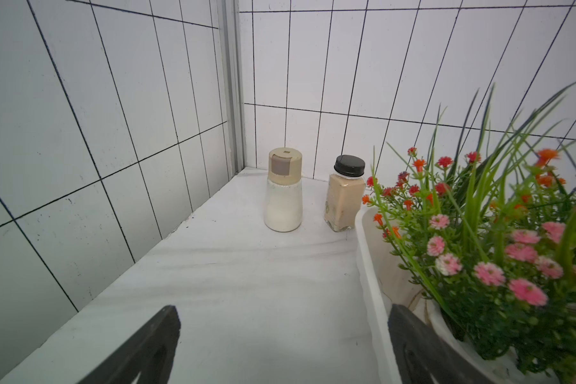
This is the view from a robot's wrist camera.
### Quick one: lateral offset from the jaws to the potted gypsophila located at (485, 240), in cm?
For the potted gypsophila located at (485, 240): 11.0 cm right.

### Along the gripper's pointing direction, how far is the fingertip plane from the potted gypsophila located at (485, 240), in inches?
Estimated 1.2 in.

